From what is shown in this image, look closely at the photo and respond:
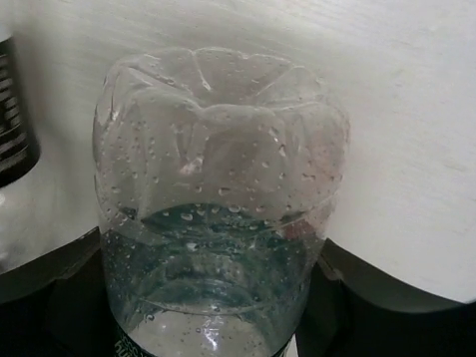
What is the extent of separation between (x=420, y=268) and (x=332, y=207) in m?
0.059

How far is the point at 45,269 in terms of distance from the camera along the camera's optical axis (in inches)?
3.49

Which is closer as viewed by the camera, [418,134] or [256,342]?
[256,342]

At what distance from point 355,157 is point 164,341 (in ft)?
0.349

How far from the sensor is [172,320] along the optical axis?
9.6 centimetres

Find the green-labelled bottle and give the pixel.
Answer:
(219, 165)

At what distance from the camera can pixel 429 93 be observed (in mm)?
150

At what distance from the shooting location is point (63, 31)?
0.137 metres

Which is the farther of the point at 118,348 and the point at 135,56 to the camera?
the point at 135,56

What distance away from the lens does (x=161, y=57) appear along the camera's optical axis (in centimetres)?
13.9

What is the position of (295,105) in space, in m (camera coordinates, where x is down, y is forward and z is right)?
(-0.026, 0.142, 0.020)

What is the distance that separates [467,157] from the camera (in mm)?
163

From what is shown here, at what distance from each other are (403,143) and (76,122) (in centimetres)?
13.2

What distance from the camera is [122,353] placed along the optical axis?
100mm

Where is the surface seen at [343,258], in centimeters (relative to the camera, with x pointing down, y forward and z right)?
(2.0, 9.8, 2.6)

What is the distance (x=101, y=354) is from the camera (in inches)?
4.36

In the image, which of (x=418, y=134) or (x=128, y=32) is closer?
(x=128, y=32)

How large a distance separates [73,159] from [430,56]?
144 mm
